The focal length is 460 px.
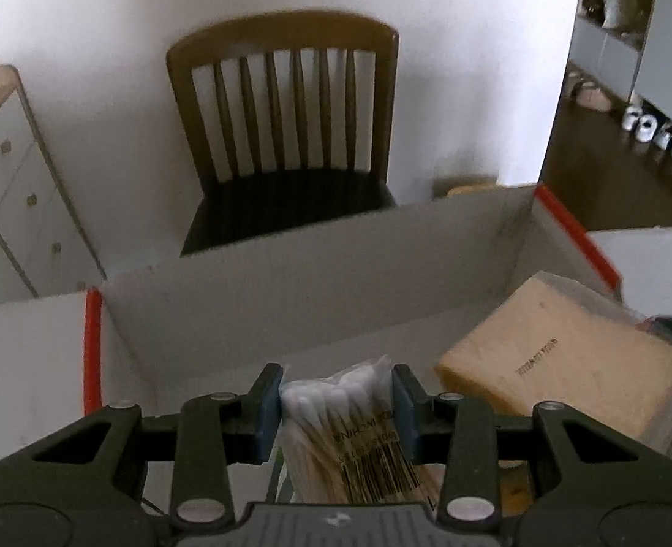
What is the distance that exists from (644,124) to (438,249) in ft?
7.849

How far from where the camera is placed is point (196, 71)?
82.9 cm

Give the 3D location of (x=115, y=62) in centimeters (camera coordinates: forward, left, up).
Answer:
(79.0, 45.1, 42.8)

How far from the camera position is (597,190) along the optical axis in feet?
5.637

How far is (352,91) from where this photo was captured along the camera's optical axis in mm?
893

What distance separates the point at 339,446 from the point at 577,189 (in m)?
1.937

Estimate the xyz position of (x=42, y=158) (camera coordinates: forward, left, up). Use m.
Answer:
(0.854, 0.657, 0.254)

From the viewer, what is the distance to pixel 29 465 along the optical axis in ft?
0.200

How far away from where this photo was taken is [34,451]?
0.221 feet

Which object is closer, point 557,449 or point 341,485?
point 557,449

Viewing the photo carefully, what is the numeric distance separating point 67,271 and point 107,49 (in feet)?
1.660

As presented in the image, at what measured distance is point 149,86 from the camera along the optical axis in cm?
84.8

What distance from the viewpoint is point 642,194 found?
169.9 centimetres

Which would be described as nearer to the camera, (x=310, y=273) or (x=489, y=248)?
(x=310, y=273)

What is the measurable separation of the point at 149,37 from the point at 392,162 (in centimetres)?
65.1

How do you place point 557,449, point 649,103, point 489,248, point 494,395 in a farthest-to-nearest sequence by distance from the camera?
1. point 649,103
2. point 489,248
3. point 494,395
4. point 557,449

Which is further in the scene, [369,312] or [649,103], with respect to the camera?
[649,103]

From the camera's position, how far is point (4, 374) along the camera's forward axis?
0.304m

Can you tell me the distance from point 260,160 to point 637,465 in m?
1.008

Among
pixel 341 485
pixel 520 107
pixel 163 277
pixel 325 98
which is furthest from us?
pixel 520 107

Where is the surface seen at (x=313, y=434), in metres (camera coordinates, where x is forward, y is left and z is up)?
(0.131, 0.007, -0.048)

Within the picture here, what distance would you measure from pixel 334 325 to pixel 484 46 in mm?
903

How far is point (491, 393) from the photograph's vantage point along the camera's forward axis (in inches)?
7.08
